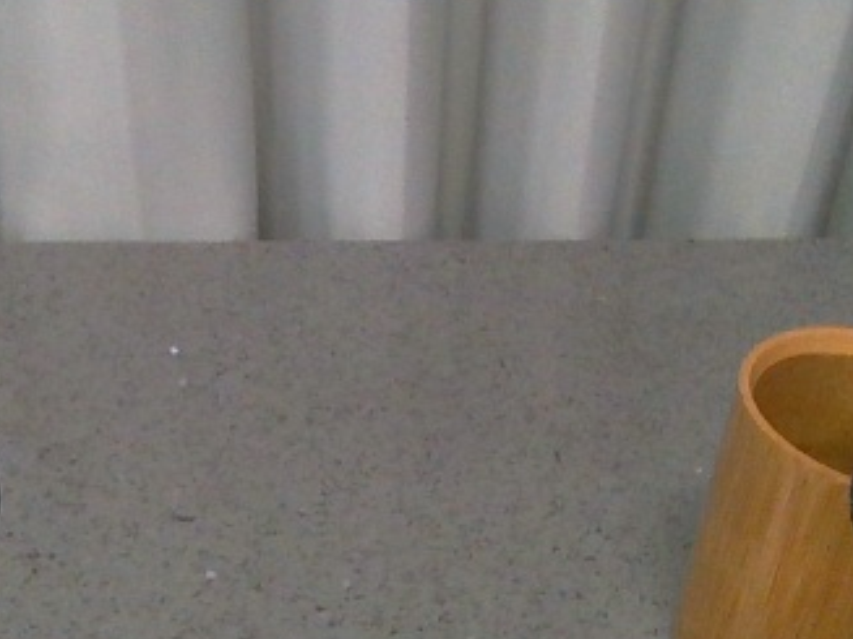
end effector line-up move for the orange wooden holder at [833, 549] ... 15 cm to the right and 17 cm down
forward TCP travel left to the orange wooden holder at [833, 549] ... 15 cm
